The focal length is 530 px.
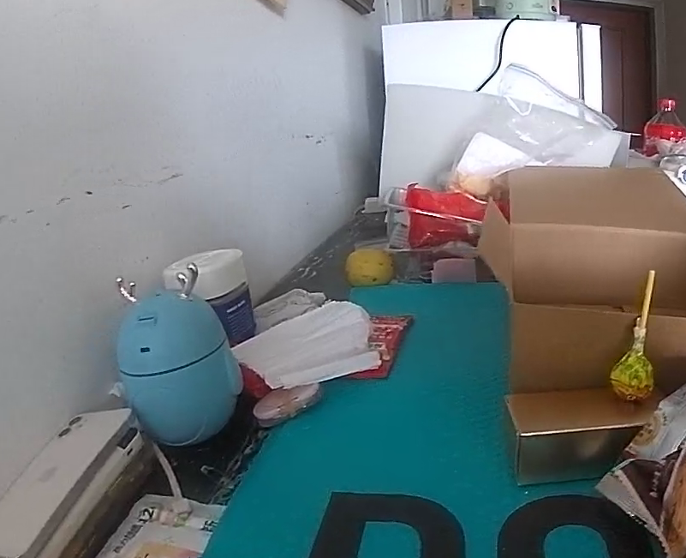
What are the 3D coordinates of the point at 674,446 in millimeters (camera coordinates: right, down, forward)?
(158, 73, 205)

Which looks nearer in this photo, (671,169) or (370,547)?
(370,547)

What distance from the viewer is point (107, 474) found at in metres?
0.293

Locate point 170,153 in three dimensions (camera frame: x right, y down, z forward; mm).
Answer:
(-177, -135, 513)

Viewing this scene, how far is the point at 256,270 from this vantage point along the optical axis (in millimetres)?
708

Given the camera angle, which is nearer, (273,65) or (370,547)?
(370,547)

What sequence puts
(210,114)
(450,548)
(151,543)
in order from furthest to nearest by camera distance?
(210,114)
(151,543)
(450,548)

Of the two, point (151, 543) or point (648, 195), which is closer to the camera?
point (151, 543)

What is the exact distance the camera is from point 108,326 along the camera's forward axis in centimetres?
40.9

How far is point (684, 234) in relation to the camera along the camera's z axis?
0.456 metres

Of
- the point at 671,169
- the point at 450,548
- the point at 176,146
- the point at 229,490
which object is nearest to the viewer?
the point at 450,548

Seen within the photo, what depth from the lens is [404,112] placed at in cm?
74.2

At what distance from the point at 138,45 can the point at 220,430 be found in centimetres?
36.5

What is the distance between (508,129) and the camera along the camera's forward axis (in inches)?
27.28

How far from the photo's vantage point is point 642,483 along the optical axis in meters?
0.183

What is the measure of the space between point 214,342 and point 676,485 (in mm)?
292

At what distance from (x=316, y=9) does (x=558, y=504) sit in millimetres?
988

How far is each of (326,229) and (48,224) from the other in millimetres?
693

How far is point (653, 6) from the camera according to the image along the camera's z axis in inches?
121.45

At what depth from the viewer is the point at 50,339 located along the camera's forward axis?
34.3 cm

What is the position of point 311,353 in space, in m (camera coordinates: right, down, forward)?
(-0.025, 0.058, 0.412)

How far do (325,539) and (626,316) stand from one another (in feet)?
0.699

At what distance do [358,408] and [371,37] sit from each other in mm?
1311
